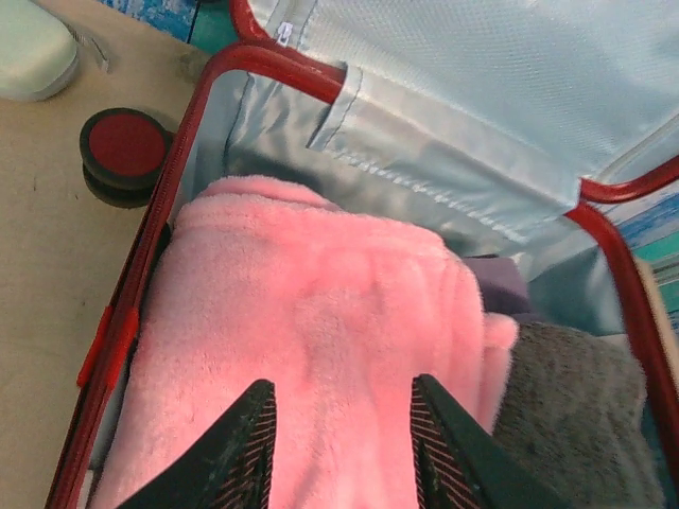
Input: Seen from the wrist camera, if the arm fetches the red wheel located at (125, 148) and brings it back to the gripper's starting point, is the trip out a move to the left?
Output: yes
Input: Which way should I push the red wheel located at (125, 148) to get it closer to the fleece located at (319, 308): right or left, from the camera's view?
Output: right
